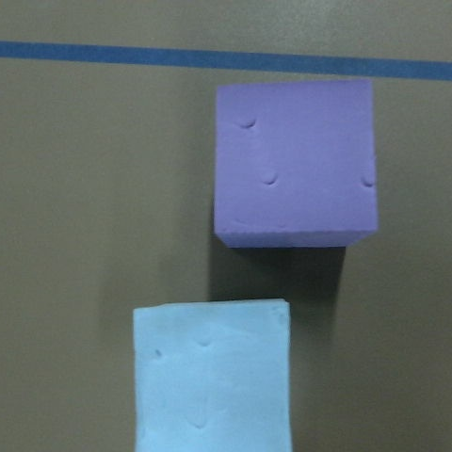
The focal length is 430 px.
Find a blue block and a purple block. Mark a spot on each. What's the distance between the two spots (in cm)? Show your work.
Blue block: pixel (213, 377), depth ~ 16.2 cm
Purple block: pixel (295, 160), depth ~ 16.7 cm
Difference across the image ~ 8.7 cm
Depth difference = 16.7 - 16.2 = 0.5 cm
Total distance = sqrt(difference across the image**2 + depth difference**2) = sqrt(8.7**2 + 0.5**2) = 8.7 cm
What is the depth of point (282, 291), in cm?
21.9
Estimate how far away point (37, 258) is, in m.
0.235
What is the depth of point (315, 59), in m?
0.234
